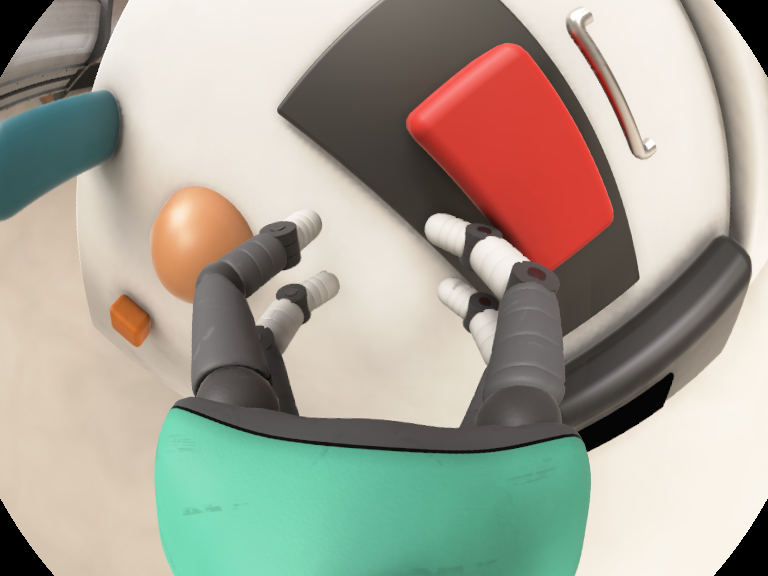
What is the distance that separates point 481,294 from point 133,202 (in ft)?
0.966

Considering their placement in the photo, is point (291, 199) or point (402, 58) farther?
point (291, 199)

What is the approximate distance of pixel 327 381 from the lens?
0.291 metres

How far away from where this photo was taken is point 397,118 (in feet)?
0.393

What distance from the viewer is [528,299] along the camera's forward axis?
65mm

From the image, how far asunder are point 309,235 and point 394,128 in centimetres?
7.4

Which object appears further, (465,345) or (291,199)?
(465,345)

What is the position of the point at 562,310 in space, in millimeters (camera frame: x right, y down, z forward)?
(157, 20, 195)

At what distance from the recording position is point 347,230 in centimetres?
17.5

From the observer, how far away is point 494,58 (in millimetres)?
62

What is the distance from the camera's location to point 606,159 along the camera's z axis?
0.381 ft

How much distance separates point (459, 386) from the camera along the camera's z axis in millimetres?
287

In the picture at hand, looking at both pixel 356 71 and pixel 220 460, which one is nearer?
pixel 220 460

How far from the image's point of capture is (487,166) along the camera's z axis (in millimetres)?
86

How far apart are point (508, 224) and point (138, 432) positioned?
1.343 meters

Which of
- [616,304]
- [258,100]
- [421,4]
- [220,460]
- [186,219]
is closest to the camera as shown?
[220,460]

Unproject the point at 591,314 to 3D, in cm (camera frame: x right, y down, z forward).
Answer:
(19.9, 2.5, 19.7)

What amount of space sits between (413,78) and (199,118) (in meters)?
0.142

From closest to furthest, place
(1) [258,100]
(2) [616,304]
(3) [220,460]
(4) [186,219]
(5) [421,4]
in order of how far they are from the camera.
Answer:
(3) [220,460]
(5) [421,4]
(1) [258,100]
(4) [186,219]
(2) [616,304]

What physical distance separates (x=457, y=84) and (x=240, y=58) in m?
0.137

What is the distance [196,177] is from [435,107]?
0.571 feet

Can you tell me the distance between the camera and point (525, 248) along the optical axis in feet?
0.347

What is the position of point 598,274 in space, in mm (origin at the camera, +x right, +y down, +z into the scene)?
(180, -11, 170)
